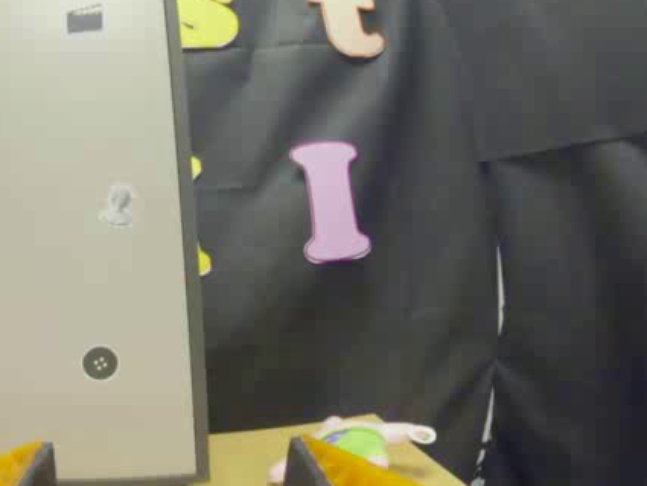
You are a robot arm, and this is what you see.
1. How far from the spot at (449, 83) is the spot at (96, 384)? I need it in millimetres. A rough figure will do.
~1146 millimetres.
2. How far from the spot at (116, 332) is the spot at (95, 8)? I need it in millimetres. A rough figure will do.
~445 millimetres.
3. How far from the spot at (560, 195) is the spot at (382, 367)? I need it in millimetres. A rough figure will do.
~628 millimetres.
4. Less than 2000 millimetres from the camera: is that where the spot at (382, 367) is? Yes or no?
Yes.
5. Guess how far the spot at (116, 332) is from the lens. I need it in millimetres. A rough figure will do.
~487 millimetres.
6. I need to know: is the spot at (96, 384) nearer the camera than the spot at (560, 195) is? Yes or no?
Yes.
